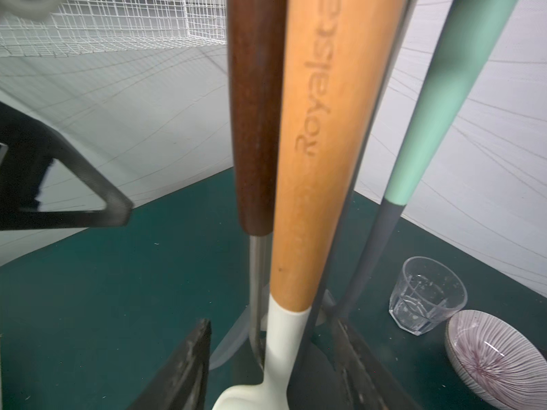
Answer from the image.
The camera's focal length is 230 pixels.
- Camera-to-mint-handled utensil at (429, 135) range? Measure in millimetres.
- About 94 millimeters from the camera.
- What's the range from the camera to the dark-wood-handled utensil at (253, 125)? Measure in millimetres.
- The depth is 63 millimeters.
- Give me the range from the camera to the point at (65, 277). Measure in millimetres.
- It's about 404 millimeters away.
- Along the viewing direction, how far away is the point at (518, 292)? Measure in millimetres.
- Somewhere near 460 millimeters.
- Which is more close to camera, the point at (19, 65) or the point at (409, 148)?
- The point at (409, 148).
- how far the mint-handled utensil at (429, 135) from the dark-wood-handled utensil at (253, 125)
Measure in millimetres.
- About 76 millimeters apart.
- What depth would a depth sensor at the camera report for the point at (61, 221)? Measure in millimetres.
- The depth is 138 millimeters.
